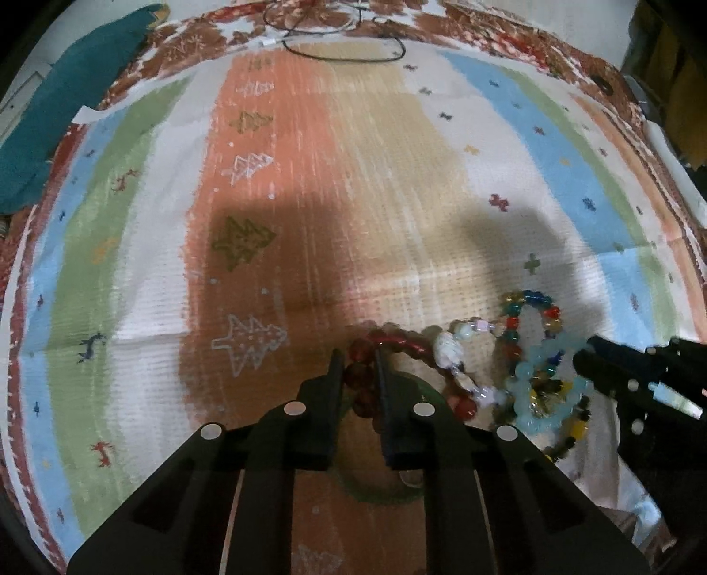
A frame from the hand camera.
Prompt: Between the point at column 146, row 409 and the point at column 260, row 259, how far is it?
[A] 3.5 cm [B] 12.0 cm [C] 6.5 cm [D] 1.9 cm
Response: B

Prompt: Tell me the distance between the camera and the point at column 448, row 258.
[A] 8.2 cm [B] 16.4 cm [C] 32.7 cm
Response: B

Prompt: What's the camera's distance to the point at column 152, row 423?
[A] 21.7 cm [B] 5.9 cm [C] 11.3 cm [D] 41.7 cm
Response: C

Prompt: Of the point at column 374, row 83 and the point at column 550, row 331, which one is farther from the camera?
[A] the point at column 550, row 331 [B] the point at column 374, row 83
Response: B

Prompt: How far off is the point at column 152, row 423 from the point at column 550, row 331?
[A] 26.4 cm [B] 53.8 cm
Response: A

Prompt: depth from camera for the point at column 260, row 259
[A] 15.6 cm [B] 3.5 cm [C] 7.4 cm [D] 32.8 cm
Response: A

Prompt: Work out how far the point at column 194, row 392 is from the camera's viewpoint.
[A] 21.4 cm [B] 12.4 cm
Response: B

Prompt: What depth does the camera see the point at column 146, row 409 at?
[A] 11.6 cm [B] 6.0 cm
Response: A

